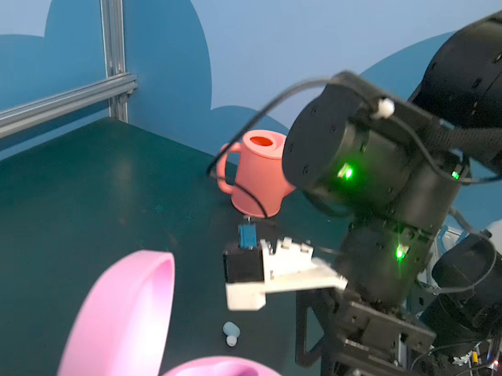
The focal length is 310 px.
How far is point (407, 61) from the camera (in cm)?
49.1
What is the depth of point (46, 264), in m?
0.408
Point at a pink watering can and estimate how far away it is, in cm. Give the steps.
Location: (261, 176)
Opposite edges: (247, 132), (261, 217)
Size in pixels = √((261 - 247)² + (217 - 132)²) = 86 px
Real size ≈ 13.7 cm
Distance = focal length × real size / size in pixels = 310 × 13.7 / 86 = 49.4 cm
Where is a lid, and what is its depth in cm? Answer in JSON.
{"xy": [107, 372], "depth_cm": 7.0}
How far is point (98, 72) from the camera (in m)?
0.692
